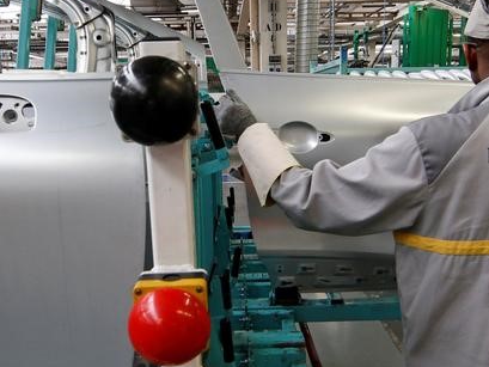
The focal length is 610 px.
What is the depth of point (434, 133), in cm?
125.0
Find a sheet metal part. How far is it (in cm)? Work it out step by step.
Pixel: (340, 146)
Endpoints: (297, 282), (365, 78)
Size in the image = √((365 - 297)² + (282 - 78)²) = 215 px
Physical size ≈ 66.6 cm
Distance = focal length · physical size / size in the image = 610 · 66.6 / 215 = 189.0 cm
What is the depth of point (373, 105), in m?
1.878
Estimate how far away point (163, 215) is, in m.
0.940
